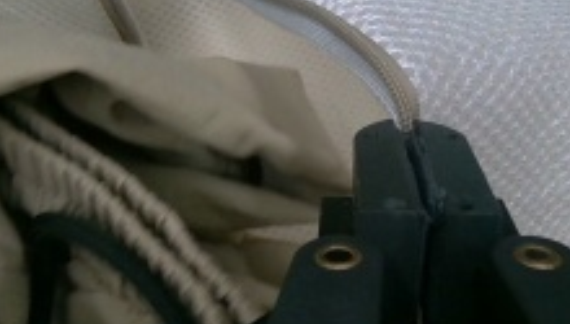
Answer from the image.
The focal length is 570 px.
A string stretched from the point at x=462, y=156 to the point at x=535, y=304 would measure 3.8 centimeters.
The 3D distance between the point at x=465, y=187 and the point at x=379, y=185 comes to 1.3 centimeters.
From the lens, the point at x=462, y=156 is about 9.6 centimeters away.
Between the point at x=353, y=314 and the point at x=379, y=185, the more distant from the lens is the point at x=379, y=185.
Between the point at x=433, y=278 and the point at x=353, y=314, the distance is 2.2 centimeters.
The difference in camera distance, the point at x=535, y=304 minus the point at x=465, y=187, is -2.3 centimeters.
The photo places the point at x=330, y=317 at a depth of 6.3 centimeters.
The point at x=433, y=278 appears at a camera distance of 8.0 centimeters.
